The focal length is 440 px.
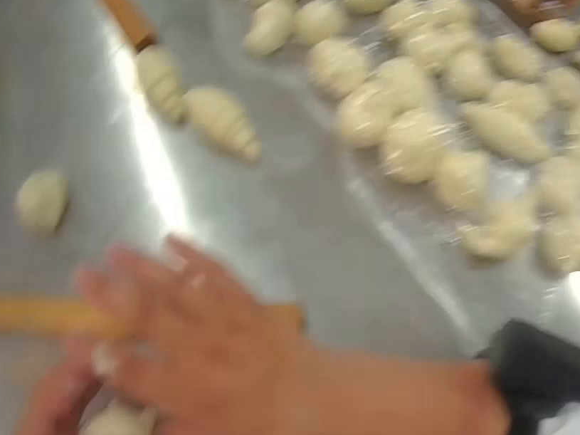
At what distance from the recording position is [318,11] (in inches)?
15.17

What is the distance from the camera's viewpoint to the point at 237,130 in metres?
0.328

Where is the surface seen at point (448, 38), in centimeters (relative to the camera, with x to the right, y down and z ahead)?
(13.7, -17.4, 37.0)

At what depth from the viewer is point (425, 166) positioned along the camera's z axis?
1.047 feet

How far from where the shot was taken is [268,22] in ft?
1.204

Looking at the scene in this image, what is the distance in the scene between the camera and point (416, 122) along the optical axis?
0.329 meters

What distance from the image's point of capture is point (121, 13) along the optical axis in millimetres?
386

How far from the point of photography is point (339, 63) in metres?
0.354

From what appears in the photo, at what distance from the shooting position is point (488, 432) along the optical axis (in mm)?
201

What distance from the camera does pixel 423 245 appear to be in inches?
12.20
